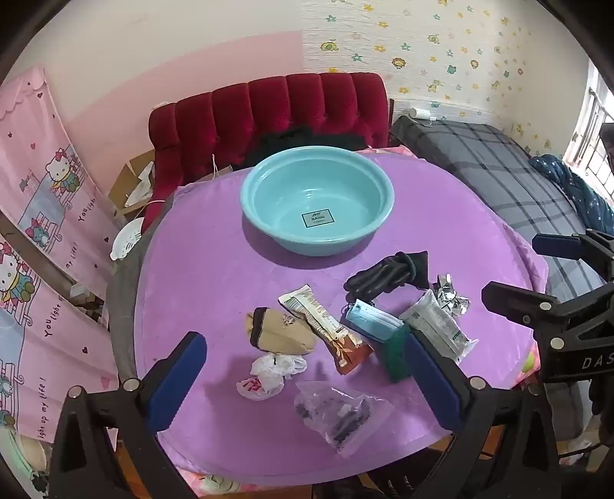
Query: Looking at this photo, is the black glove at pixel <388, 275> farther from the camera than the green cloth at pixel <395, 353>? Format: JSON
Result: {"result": true}
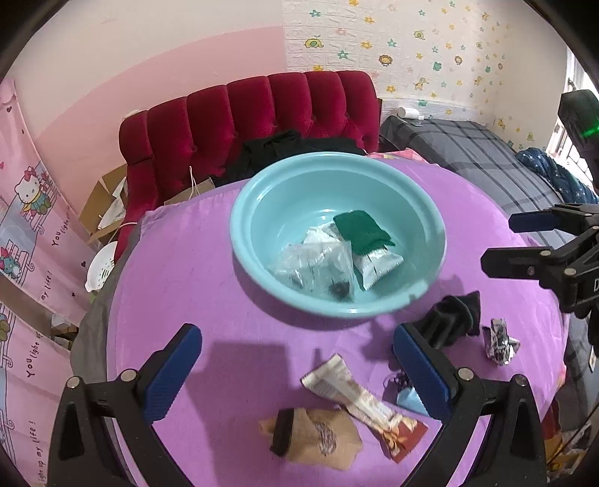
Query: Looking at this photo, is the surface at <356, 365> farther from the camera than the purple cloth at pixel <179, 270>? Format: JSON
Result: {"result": false}
